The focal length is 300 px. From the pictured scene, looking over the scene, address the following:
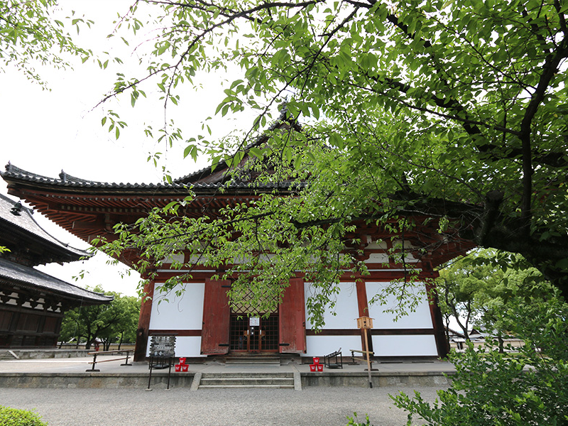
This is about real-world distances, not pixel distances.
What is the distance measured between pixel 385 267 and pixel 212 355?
6036mm

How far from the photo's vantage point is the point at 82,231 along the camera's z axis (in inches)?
382

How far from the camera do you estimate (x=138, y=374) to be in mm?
7209

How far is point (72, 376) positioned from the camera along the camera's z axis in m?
7.26

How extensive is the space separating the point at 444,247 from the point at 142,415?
8.43 m

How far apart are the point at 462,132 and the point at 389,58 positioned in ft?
4.21

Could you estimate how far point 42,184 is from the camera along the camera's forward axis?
798 centimetres

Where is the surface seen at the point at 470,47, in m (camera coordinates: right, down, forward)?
(1.96, -1.74, 3.11)

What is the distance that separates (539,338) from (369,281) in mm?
7817

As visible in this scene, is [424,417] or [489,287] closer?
[424,417]

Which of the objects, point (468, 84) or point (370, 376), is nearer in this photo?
point (468, 84)

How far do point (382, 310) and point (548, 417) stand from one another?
7.73m

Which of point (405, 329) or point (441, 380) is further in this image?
point (405, 329)

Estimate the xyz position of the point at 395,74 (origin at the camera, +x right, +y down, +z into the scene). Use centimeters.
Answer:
(136, -170, 363)

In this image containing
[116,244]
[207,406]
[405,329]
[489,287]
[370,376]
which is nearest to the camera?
[116,244]

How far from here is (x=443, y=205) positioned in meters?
3.60

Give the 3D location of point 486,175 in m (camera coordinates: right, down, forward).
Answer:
(2.40, -0.45, 3.49)

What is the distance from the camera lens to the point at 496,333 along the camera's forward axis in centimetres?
225

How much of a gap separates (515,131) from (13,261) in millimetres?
24213

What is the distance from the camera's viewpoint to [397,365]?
28.5 feet

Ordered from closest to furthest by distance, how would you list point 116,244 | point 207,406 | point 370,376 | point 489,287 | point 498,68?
point 498,68
point 116,244
point 207,406
point 370,376
point 489,287

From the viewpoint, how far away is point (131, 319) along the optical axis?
30.1 m

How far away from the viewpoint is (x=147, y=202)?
8.04 meters
